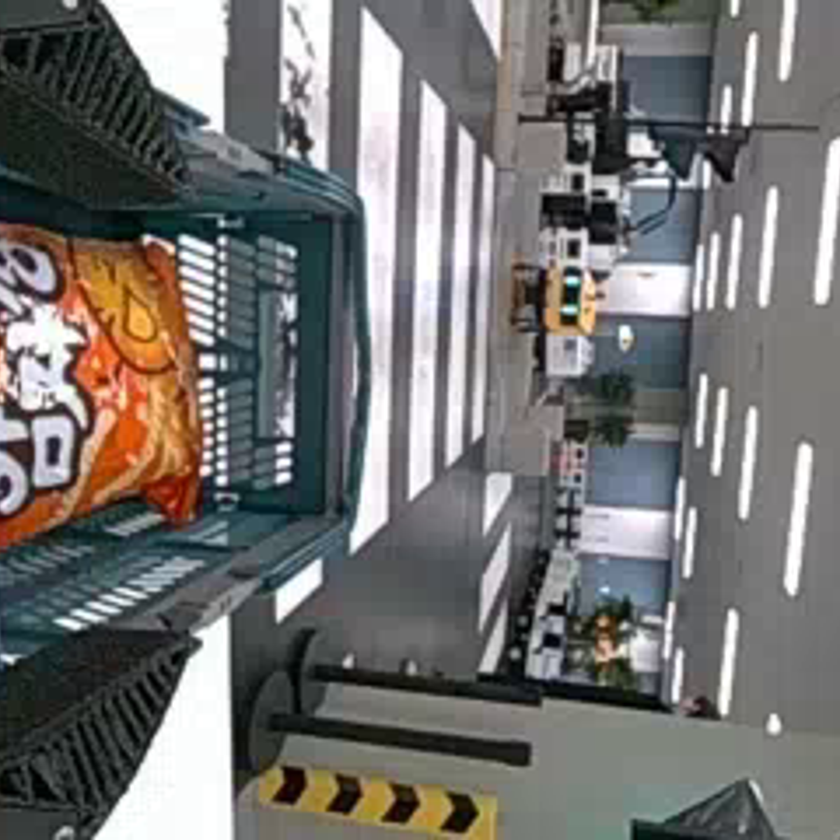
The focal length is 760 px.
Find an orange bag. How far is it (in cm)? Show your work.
Position in the image: (85, 404)
Edge pixels: (76, 239), (88, 508)
Size in the image = √((88 - 76)² + (508 - 239)²) = 269 px
Real size ≈ 12.5 cm
Depth = focal length · real size / size in the image = 760 · 12.5 / 269 = 35.3 cm
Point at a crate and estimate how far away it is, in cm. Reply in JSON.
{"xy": [281, 533], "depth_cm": 41.5}
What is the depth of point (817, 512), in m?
5.775
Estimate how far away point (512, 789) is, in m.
2.509
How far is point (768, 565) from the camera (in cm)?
708.7
